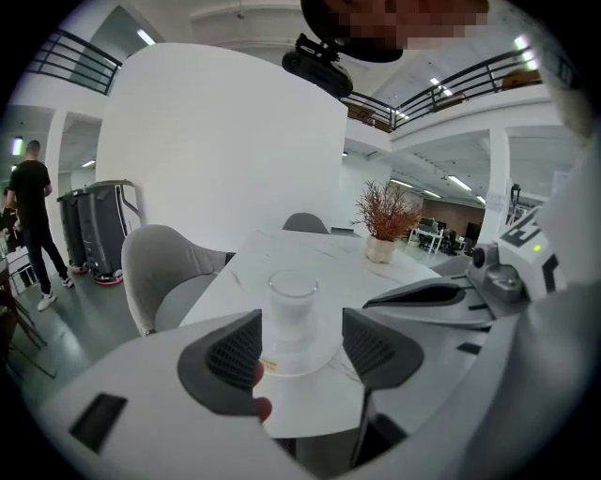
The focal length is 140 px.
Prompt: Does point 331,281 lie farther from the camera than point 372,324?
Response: yes

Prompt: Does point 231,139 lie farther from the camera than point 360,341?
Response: yes

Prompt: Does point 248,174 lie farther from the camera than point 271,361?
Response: yes

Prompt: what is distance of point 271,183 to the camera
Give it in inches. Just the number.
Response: 55.8

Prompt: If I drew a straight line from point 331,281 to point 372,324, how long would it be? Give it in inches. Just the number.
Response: 10.5

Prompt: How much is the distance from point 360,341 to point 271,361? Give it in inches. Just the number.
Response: 4.8

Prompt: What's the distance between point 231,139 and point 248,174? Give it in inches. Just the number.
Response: 18.2

